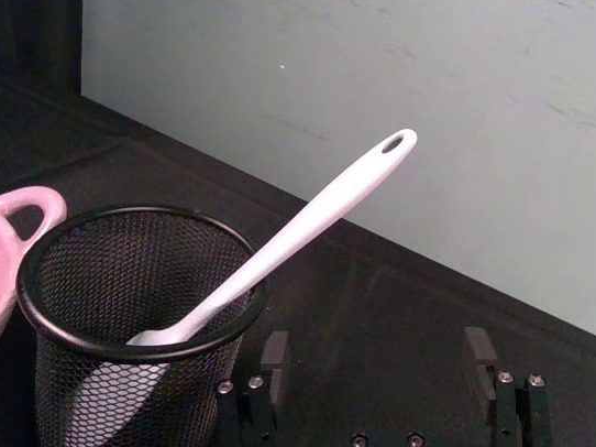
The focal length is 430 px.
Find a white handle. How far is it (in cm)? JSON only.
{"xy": [363, 176], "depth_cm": 17.5}
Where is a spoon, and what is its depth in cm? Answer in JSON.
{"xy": [97, 414], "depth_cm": 14.8}
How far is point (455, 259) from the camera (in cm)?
75.9
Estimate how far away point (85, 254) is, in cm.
18.1
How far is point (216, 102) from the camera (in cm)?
79.1
